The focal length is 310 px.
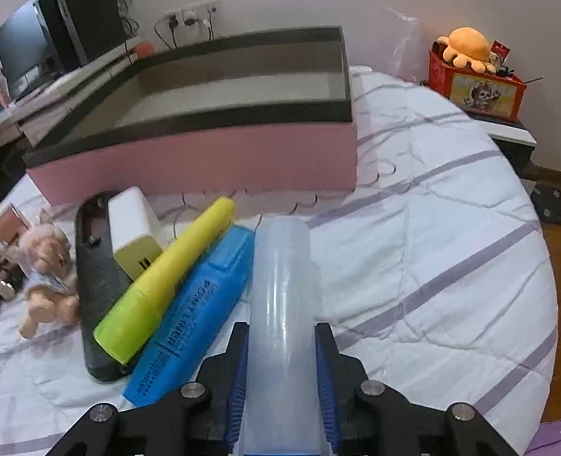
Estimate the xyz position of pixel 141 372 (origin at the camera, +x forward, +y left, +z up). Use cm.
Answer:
(11.0, 6.0, -6.0)

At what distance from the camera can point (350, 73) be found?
0.322 meters

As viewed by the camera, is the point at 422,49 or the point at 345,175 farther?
the point at 422,49

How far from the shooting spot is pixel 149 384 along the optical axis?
10.7cm

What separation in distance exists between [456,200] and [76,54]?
3.959 ft

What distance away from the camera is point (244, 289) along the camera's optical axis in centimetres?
14.5

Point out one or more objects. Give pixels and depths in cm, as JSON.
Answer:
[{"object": "yellow highlighter", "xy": [166, 283], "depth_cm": 12.8}, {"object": "black case", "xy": [96, 293], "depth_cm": 14.6}, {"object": "blue highlighter", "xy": [191, 318], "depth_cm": 12.4}, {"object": "white charger", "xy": [134, 231], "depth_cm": 13.7}, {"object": "orange plush", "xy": [467, 45], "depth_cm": 70.7}]

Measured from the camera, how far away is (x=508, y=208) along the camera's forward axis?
157mm

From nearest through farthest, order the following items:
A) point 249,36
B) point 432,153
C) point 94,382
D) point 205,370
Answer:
point 205,370, point 94,382, point 432,153, point 249,36

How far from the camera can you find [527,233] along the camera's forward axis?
14.2 cm

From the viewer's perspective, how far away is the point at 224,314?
0.432 ft

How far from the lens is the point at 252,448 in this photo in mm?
83

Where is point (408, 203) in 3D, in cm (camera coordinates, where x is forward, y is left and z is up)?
(16.9, -7.5, 1.6)

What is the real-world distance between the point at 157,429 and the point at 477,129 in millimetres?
299

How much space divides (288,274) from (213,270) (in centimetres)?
3.7

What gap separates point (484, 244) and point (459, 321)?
0.052m

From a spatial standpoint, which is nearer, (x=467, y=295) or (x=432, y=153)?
(x=467, y=295)

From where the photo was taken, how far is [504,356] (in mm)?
100
